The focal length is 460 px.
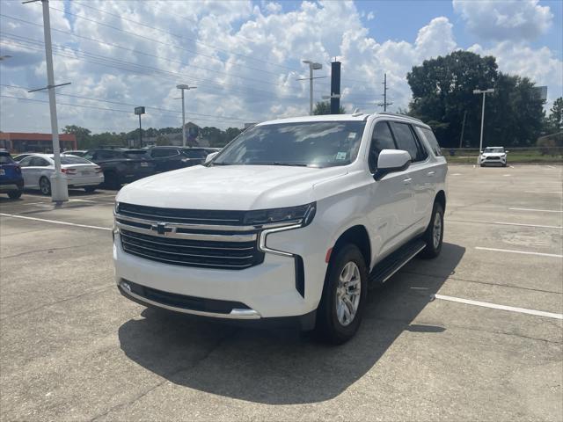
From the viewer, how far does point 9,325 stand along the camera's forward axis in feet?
14.3

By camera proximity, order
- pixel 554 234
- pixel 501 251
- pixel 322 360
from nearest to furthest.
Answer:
pixel 322 360 < pixel 501 251 < pixel 554 234

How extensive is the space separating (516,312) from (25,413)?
4.35 meters

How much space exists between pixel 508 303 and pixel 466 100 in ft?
252

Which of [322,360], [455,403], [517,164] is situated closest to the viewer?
[455,403]

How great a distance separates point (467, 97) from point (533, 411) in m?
79.3

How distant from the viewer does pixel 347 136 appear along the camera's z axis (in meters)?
4.64

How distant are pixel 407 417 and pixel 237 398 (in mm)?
1099

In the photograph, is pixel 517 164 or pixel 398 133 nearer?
pixel 398 133

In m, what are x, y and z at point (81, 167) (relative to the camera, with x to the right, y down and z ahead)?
(-7.33, -1.59, 16.97)

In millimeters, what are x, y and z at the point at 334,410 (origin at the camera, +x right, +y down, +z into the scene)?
(340, 1274, 2963)

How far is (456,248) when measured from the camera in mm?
7617

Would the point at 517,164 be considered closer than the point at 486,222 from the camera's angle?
No

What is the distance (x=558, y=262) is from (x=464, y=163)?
41532 millimetres

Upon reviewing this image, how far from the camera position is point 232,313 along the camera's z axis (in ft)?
10.7

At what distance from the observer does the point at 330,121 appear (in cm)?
498

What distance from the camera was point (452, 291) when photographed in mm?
5328

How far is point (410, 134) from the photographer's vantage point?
6090 millimetres

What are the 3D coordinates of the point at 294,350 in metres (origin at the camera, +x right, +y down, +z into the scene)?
(0.10, 1.14, 3.80)

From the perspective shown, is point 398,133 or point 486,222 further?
point 486,222

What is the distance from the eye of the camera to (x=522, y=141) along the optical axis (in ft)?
252

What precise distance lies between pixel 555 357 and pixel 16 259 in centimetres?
693

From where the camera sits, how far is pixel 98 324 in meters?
4.37
